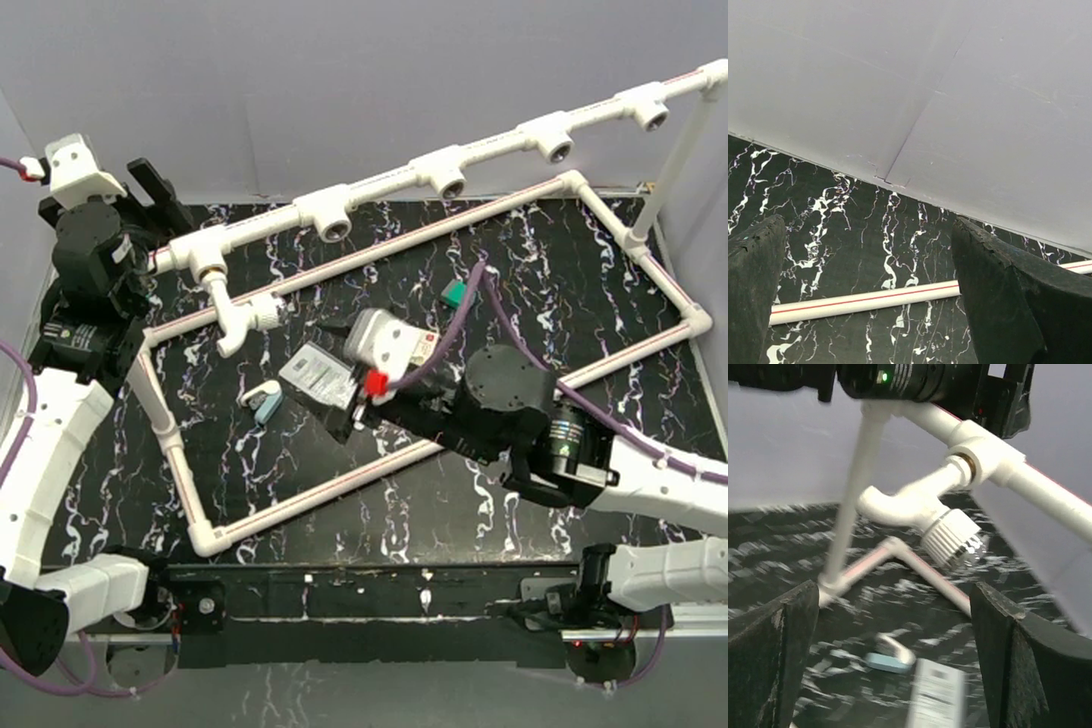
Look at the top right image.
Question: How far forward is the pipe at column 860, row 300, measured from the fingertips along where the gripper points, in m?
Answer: 0.097 meters.

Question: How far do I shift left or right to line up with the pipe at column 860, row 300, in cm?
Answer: That's 1.5 centimeters to the left.

